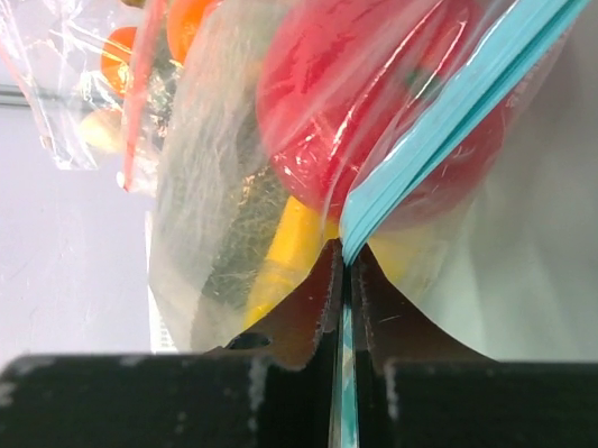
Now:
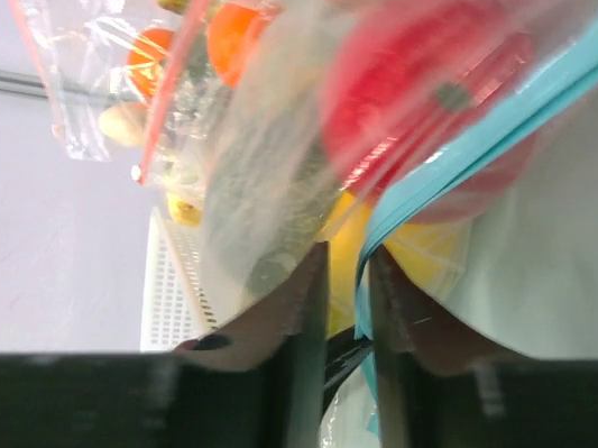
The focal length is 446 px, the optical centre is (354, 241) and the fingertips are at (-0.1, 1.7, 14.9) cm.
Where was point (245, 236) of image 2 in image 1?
[197, 243]
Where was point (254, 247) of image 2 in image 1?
[208, 255]
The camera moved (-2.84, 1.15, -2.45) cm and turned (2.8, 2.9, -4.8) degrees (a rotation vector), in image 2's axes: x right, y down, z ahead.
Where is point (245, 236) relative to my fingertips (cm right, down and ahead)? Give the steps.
Same point in image 1: (197, 243)
Lens distortion: small
With the camera's turn undone = (197, 243) rotated by (-2.8, -2.9, 4.8) degrees = (171, 251)
Parallax in x = 171 - 245 = -74 px
Pixels from centre = 171 - 354 = -183 px
Depth = (focal length * move right - pixels from centre * move ahead) / parallax = (446 * (-2.84) - (-183) * (-2.45)) / (-74) = (-1266.64 - 448.35) / (-74) = -1714.99 / (-74) = 23.2 cm
Right of the camera = (x - centre x) * depth / focal length = (245 - 354) * 23.2 / 446 = -5.7 cm
Down from the camera = (y - centre y) * depth / focal length = (236 - 241) * 23.2 / 446 = -0.3 cm
From the fingertips = (right, down, depth) - fingertips = (-5.7, -0.3, 23.2) - (-0.1, 1.7, 14.9) = (-5.6, -2.0, 8.3) cm
Is that point where the fingertips would close? no
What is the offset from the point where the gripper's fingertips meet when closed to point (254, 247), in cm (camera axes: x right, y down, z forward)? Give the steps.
Same point in image 1: (208, 255)
Lens distortion: small
With the camera's turn undone = (208, 255) rotated by (-2.8, -2.9, 4.8) degrees = (181, 264)
Parallax in x = 181 - 254 = -73 px
Pixels from centre = 181 - 354 = -173 px
Depth = (focal length * move right - pixels from centre * move ahead) / parallax = (446 * (-2.84) - (-173) * (-2.45)) / (-73) = (-1266.64 - 423.85) / (-73) = -1690.49 / (-73) = 23.2 cm
Right of the camera = (x - centre x) * depth / focal length = (254 - 354) * 23.2 / 446 = -5.2 cm
Down from the camera = (y - centre y) * depth / focal length = (247 - 241) * 23.2 / 446 = 0.3 cm
From the fingertips = (right, down, depth) - fingertips = (-5.2, 0.3, 23.2) - (-0.1, 1.7, 14.9) = (-5.1, -1.4, 8.3) cm
Is that point where the fingertips would close? no
